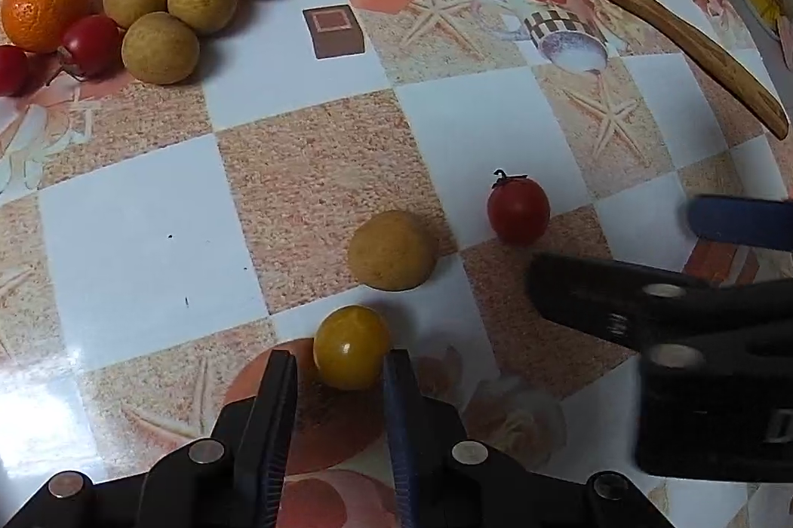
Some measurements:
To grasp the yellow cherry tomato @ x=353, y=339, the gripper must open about 21 mm.
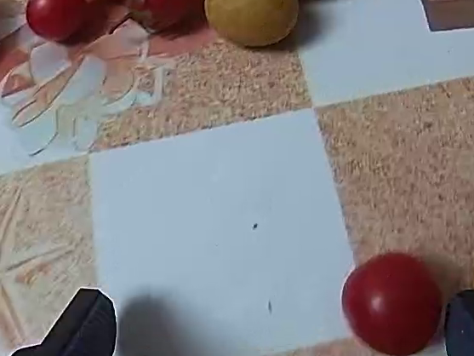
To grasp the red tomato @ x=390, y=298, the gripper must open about 21 mm.
